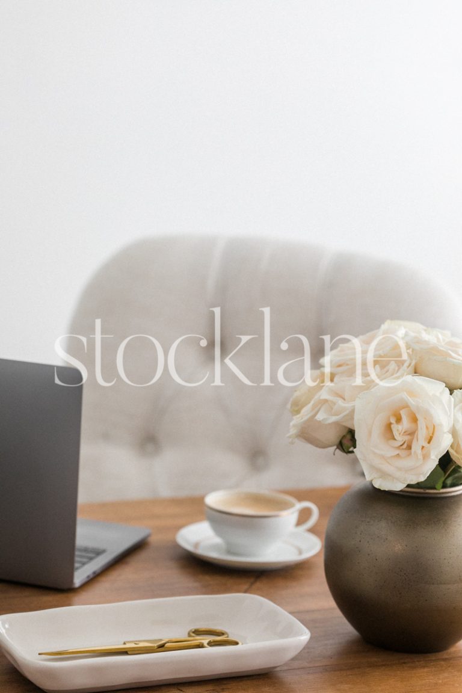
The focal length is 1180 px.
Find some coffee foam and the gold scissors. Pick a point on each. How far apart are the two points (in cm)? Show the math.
Coffee foam: at (251, 503), depth ≈ 130.8 cm
Gold scissors: at (157, 644), depth ≈ 96.8 cm
Difference across the image ≈ 10.9 cm
Depth difference = 130.8 - 96.8 = 34.0 cm
Distance = √(difference across the image² + depth difference²) = √(10.9² + 34.0²) = 35.7 cm
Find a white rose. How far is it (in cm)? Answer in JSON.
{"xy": [403, 431], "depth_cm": 93.3}
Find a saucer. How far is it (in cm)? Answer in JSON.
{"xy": [270, 560], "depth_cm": 121.3}
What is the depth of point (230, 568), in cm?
122.7
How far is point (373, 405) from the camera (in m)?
0.950
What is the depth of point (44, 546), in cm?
111.7
